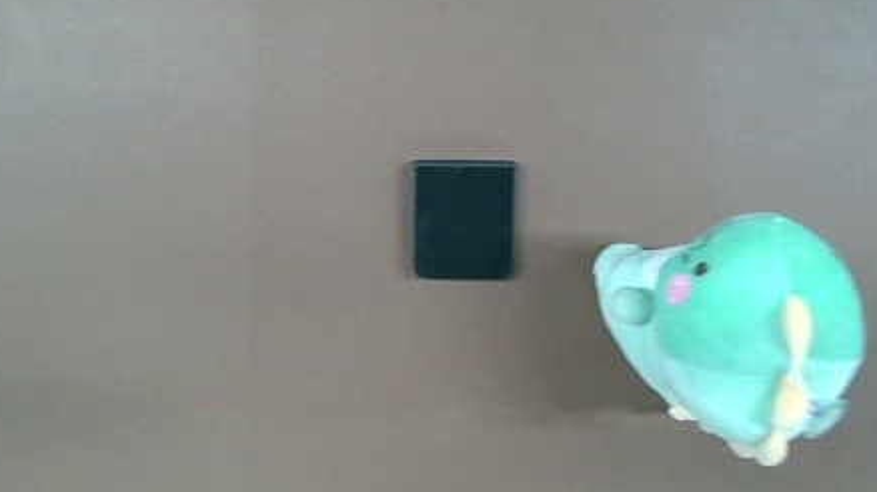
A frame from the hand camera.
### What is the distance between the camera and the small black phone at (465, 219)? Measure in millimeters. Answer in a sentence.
Along the camera's viewing axis, the small black phone at (465, 219) is 558mm out.

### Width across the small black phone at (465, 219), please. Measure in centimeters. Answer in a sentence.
A grasp on the small black phone at (465, 219) requires a jaw opening of about 7.5cm.

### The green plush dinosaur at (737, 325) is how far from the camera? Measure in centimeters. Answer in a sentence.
In camera coordinates, the green plush dinosaur at (737, 325) has a depth of 39.2cm.

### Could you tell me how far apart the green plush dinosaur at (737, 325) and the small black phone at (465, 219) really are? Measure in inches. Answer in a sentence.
Between the green plush dinosaur at (737, 325) and the small black phone at (465, 219), the distance is 8.5in.

